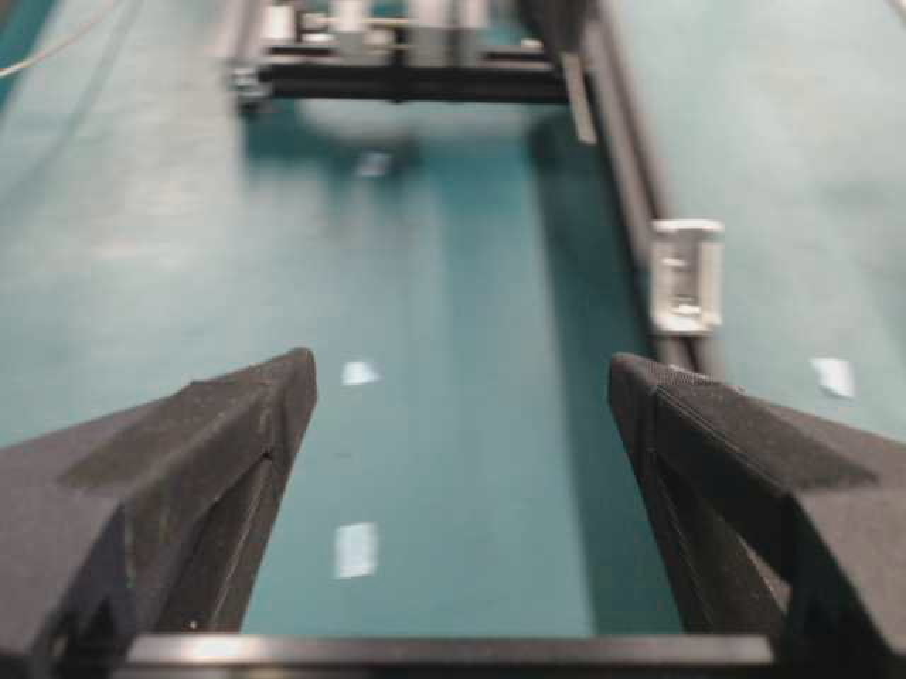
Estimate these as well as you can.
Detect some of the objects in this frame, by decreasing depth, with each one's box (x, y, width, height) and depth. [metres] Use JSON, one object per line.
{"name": "silver metal bracket", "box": [232, 66, 38, 37], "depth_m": 0.416}
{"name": "white tape piece", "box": [811, 358, 44, 41], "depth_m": 0.340}
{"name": "white tape piece", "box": [341, 361, 40, 25], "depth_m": 0.332}
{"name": "silver metal bracket", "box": [650, 219, 73, 116], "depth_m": 0.306}
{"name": "white tape piece", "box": [334, 522, 44, 57], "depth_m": 0.283}

